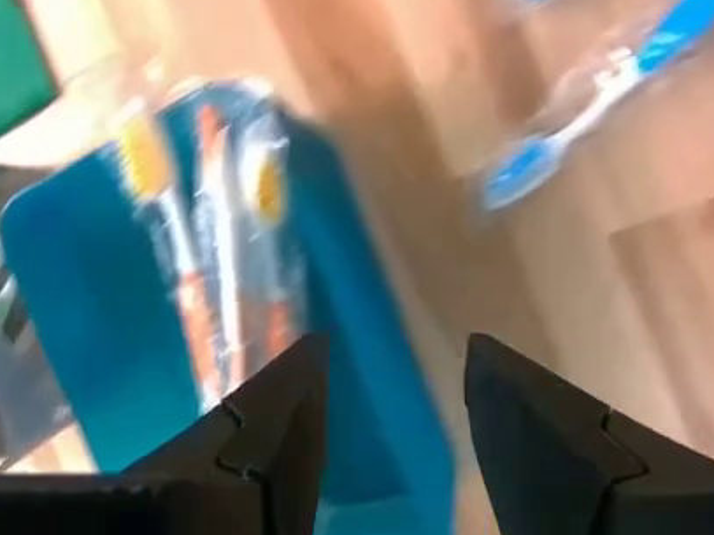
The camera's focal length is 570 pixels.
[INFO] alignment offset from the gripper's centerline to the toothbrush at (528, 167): right: 5.6 cm and up: 2.0 cm
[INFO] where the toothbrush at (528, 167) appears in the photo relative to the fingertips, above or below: above
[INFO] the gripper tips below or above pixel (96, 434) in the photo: above
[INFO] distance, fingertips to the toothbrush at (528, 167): 12.8 cm
